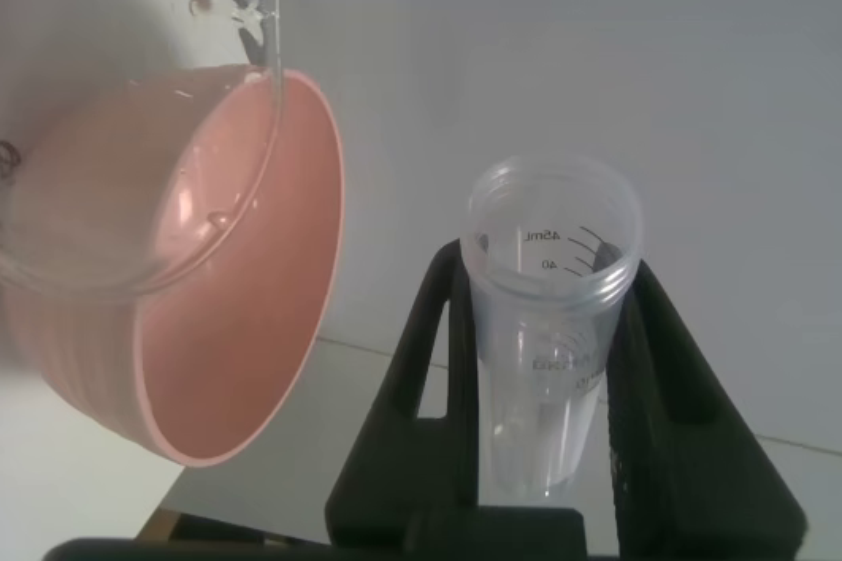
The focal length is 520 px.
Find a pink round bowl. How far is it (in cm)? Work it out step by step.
Pixel: (175, 363)
Edge pixels: (75, 407), (343, 200)
Apparent size = sqrt((343 - 75)**2 + (407 - 200)**2) = 339 px
Actual size ~ 13.8 cm
Depth = focal length * actual size / apparent size = 520 * 13.8 / 339 = 21.2 cm
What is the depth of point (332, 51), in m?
0.281
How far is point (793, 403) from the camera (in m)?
0.399
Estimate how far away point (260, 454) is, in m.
0.543
